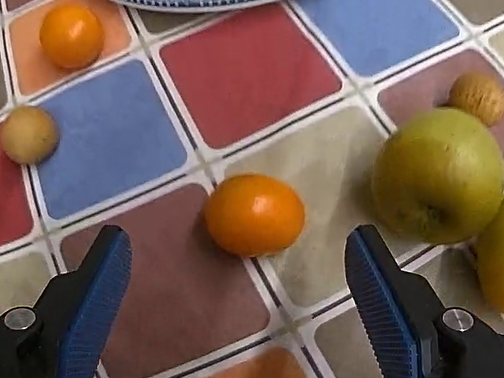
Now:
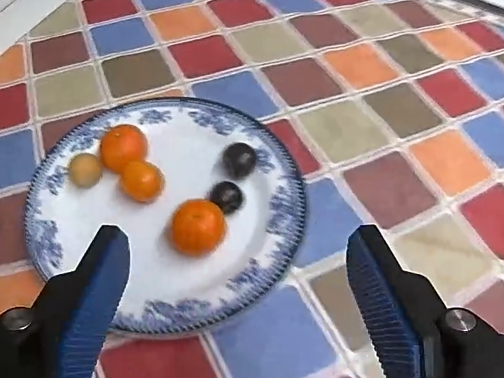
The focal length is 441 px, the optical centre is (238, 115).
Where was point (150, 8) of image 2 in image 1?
out of view
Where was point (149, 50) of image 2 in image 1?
out of view
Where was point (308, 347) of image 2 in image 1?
[421, 18]
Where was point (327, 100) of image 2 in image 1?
out of view
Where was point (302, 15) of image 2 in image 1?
out of view
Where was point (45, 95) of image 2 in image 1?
out of view
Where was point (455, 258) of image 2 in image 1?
out of view
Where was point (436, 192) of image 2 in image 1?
out of view
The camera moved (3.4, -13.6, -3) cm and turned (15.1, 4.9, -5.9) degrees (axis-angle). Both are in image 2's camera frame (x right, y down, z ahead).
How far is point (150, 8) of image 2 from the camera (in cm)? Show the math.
Match in image 1: out of view, so can't triangulate
Depth by eye ≈ 54.9 cm
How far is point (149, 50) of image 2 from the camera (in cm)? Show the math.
Match in image 1: out of view, so can't triangulate
Depth by eye ≈ 48.2 cm
